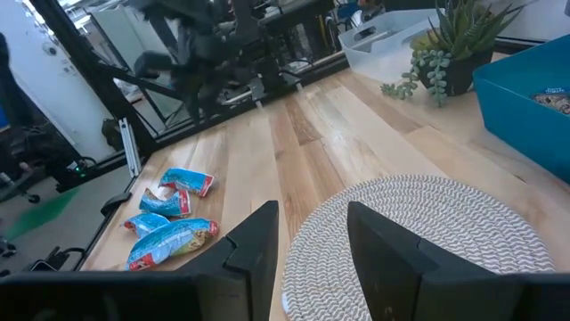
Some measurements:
the round woven disc depth value (cm): 24.8
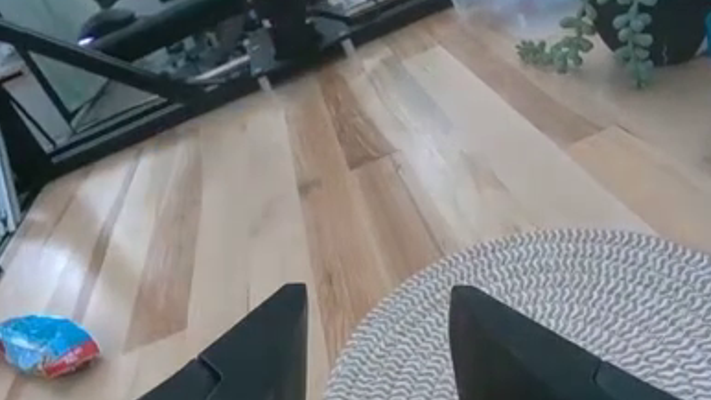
the round woven disc depth value (cm): 25.3
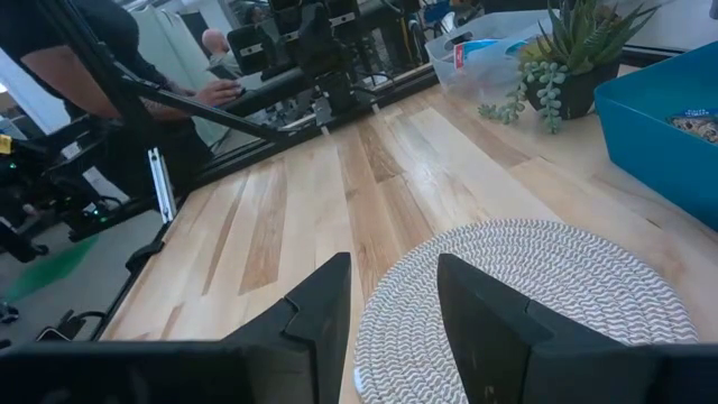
the round woven disc depth value (cm): 25.0
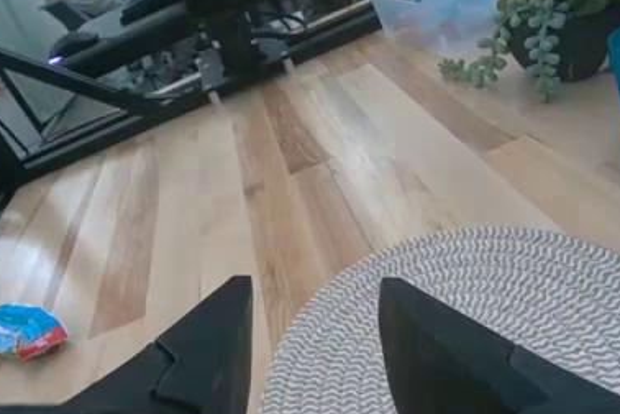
the round woven disc depth value (cm): 25.1
